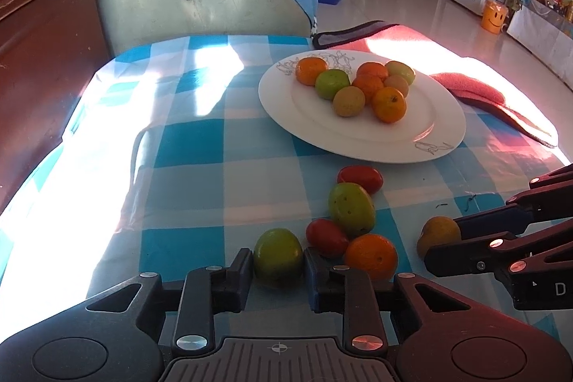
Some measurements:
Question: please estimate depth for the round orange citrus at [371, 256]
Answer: About 15.1 cm

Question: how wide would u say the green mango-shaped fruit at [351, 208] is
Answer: About 3.5 cm

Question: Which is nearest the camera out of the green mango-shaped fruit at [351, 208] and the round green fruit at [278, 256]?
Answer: The round green fruit

